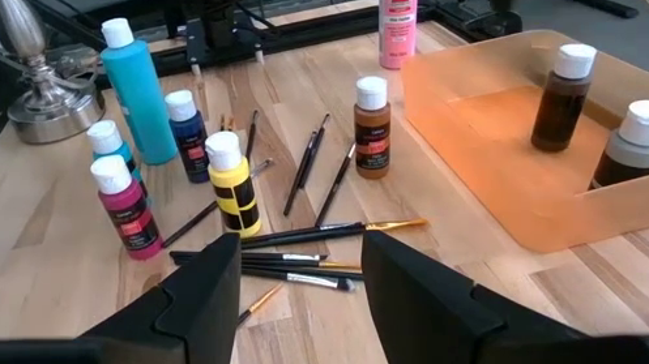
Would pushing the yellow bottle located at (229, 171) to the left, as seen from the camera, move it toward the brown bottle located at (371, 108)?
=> No
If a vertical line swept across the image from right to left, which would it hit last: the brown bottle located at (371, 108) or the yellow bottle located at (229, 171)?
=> The yellow bottle
